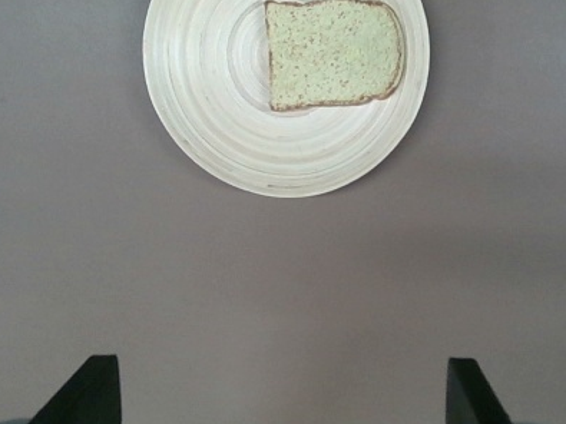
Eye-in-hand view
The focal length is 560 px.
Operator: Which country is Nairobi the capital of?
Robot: Kenya
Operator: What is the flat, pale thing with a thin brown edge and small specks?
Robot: A slice of bread
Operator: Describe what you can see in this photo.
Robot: A slice of bread sits on a round, pale plate with a ringed pattern, which is partly cut off at the top of the photo. The surface underneath is plain grey. The dark tips of a gripper show in the two bottom corners.
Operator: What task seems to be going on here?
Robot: Probably picking up or placing food
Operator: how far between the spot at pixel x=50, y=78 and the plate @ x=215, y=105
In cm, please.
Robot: That's roughly 19.1 cm.
